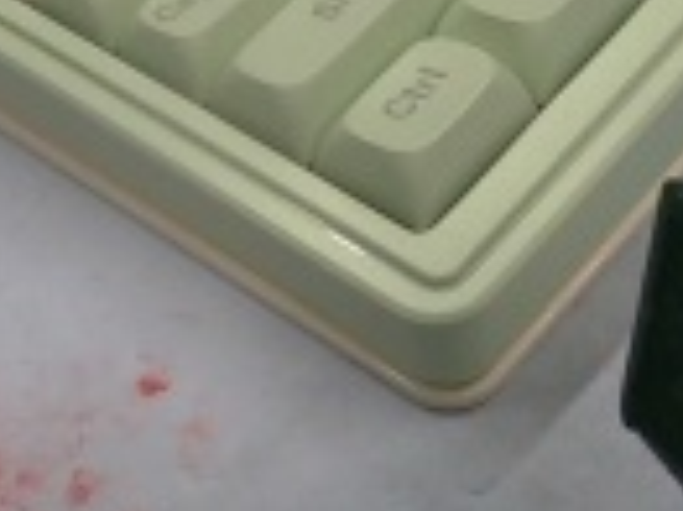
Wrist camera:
Prompt: Less than 97 mm from the camera: is that where point (336, 138) is?
Response: No.

Prompt: Distance from point (132, 242) to point (200, 320)? Tell me briefly.
Response: Straight line: 20 mm.

Prompt: For this image, is point (122, 242) less than 400 mm away from the camera?
Response: Yes.

Prompt: Could you estimate how far point (132, 242) is from the camera? Answer in a sentence.
Response: The depth is 175 mm.

Prompt: distance between point (122, 242) and point (331, 393)? Tell me briefly.
Response: Straight line: 45 mm.

Prompt: From where this photo was taken, how far away is point (331, 393)? Answer in a sentence.
Response: It's 153 mm away.

Prompt: What is the Euclidean distance between point (336, 138) and point (320, 456)? Tell me briefly.
Response: 41 mm

